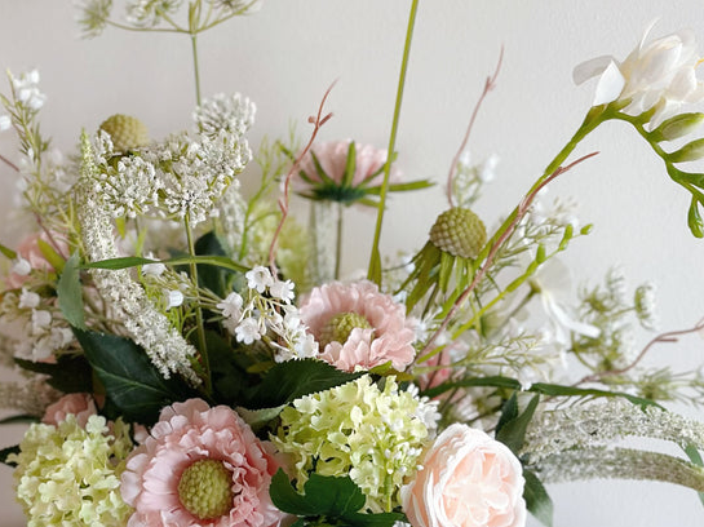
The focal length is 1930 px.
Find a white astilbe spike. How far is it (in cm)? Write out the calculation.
Position in the image: (120, 280)
Endpoints: (82, 138), (169, 373)
Size in the image = sqrt((169 - 82)^2 + (373 - 138)^2) = 251 px
Actual size: about 13.1 cm
Depth = focal length * actual size / size in the image = 1930 * 13.1 / 251 = 100.7 cm
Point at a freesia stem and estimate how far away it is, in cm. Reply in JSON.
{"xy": [397, 113], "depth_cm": 103.9}
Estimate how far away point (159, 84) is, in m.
1.232
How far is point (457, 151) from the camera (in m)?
1.200
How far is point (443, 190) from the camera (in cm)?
119.9
